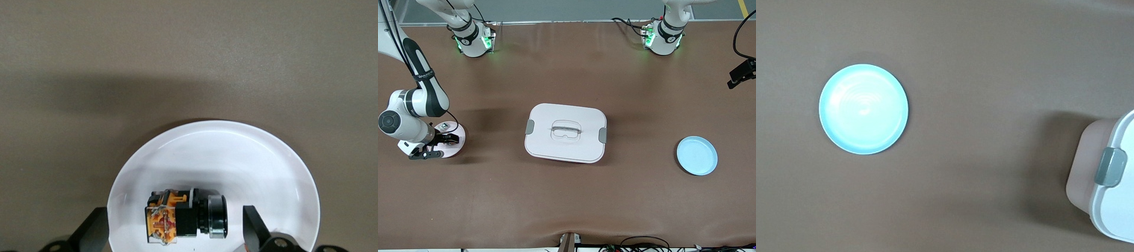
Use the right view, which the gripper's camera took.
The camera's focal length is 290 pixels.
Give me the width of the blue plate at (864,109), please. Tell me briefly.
Just about 7.2 in.

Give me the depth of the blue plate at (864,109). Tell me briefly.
Roughly 24.0 in.

